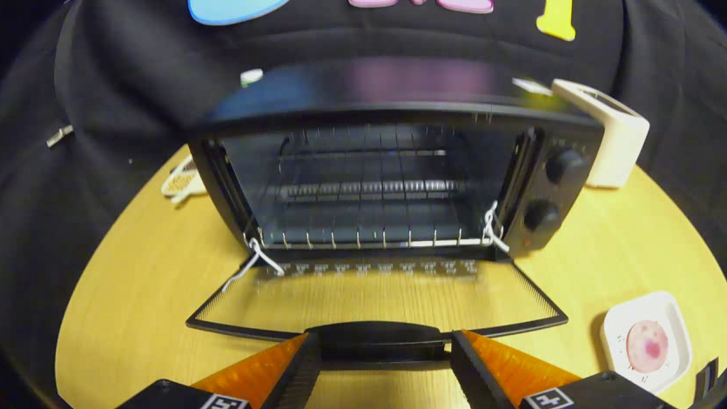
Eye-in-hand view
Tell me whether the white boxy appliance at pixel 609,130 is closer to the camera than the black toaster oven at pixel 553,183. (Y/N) N
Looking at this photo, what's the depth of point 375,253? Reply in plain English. I'd estimate 26.3 cm.
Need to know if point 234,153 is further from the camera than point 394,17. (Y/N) N
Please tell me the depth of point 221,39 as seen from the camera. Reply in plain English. I'd say 52.6 cm.
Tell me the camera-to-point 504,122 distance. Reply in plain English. Roughly 16.8 cm from the viewpoint.
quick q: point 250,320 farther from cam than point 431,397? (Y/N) Y
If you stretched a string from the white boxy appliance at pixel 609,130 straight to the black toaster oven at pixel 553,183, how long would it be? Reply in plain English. About 26.7 cm.
